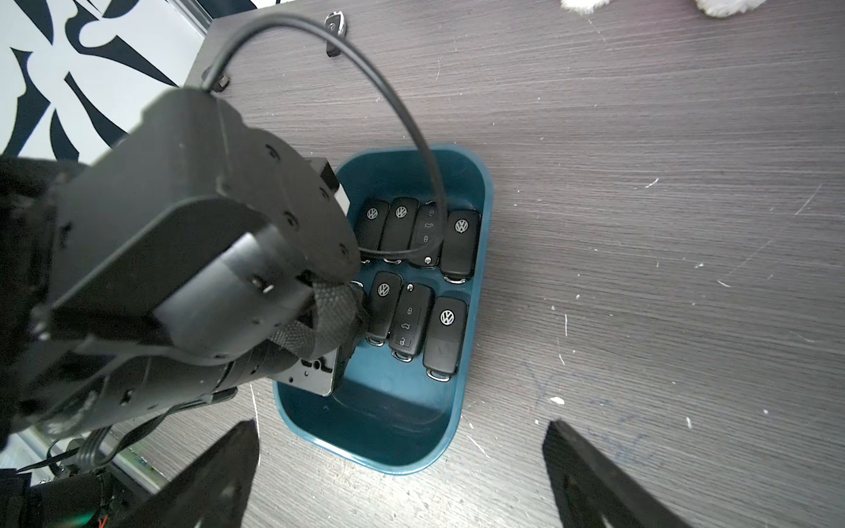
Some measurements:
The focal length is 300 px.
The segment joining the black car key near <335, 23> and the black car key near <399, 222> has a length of 37.1 cm.
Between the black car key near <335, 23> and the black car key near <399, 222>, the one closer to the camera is the black car key near <399, 222>.
